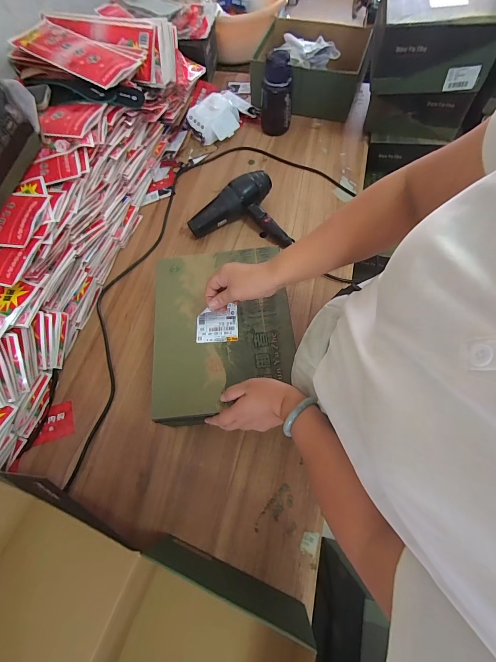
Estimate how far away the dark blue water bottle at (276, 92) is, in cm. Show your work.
Endpoints: (277, 49), (275, 136)
Physical size ≈ 25.6 cm
Apparent size = √((277 - 275)² + (136 - 49)²) = 87 px
Focal length ≈ 290 px
Depth = focal length × physical size / apparent size = 290 × 25.6 / 87 = 85.3 cm
